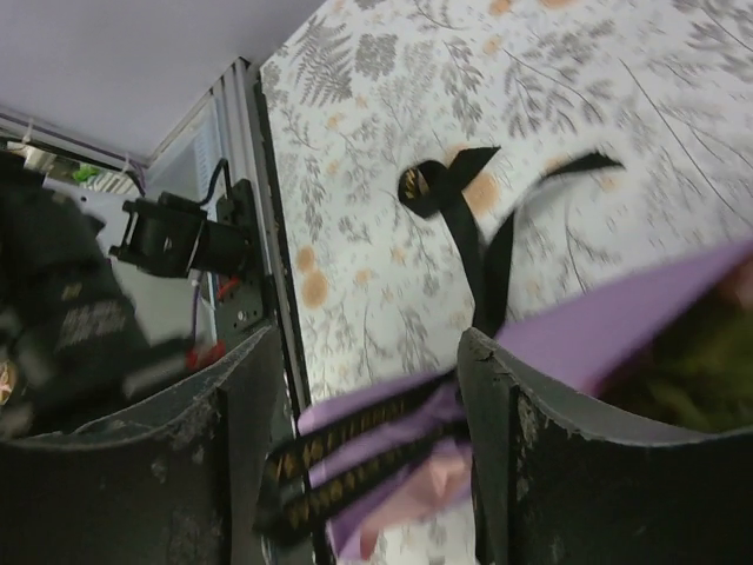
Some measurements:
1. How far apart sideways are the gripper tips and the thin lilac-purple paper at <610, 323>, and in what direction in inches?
right by 4.7
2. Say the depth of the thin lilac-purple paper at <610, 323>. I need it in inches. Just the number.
8.9
